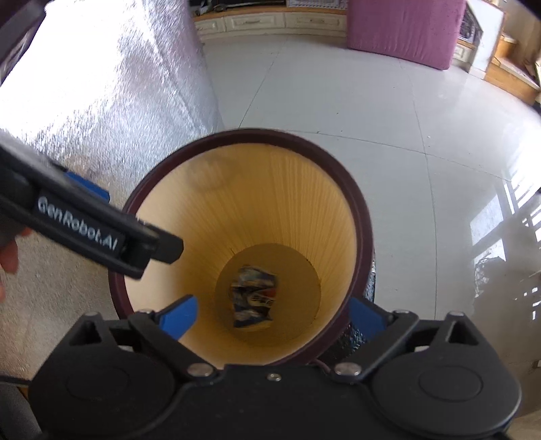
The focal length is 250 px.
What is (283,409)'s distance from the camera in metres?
0.048

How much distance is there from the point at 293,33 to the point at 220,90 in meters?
0.867

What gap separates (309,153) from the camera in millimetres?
213

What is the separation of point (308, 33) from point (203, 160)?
1.809m

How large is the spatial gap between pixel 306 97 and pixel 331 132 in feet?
0.871

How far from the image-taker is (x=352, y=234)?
0.219 metres

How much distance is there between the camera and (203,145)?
25.8 centimetres

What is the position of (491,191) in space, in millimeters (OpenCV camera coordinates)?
(915, -187, 770)

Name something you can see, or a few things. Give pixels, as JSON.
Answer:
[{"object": "purple seat", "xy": [402, 30]}, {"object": "blue can", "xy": [254, 296]}]

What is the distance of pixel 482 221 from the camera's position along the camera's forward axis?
2.379 ft

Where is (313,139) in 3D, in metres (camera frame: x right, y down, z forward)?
(0.146, -0.378, 0.939)

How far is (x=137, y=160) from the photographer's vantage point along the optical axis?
1.053 ft

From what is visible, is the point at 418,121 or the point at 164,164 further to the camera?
the point at 418,121

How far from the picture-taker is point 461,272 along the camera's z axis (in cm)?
66.5

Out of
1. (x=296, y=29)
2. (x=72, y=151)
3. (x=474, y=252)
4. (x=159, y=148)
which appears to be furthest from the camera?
(x=296, y=29)

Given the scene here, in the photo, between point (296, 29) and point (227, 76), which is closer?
point (227, 76)

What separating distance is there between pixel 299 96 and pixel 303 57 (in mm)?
457

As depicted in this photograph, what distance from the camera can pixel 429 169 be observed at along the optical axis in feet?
2.746
